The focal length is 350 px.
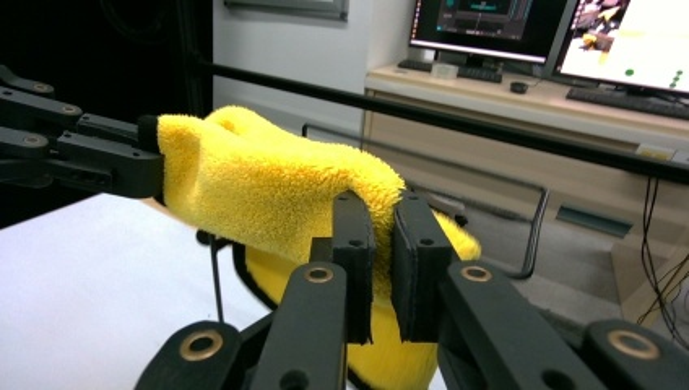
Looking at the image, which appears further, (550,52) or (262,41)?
(262,41)

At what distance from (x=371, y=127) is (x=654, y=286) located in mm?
1149

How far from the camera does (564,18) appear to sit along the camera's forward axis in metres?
1.350

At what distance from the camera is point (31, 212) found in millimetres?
1472

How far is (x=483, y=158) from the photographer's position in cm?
133.8

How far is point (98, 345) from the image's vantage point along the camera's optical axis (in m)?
0.390

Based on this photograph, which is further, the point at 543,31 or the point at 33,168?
the point at 543,31

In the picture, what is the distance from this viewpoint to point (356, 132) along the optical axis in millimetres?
1491

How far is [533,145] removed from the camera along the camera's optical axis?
916mm

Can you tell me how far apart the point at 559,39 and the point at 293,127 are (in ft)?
3.786

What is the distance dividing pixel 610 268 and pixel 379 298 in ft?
6.428

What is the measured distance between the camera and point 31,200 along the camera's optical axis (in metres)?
1.457

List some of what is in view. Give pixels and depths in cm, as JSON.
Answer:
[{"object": "towel", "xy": [268, 187], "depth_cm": 14.5}]

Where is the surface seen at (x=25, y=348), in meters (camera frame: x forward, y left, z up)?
(0.380, 0.344, -0.165)

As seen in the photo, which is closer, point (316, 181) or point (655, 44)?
point (316, 181)

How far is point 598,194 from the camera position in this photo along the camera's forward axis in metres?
1.182

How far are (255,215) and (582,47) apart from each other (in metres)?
1.611

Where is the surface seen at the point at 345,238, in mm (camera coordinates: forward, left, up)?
(82, -1, -10)
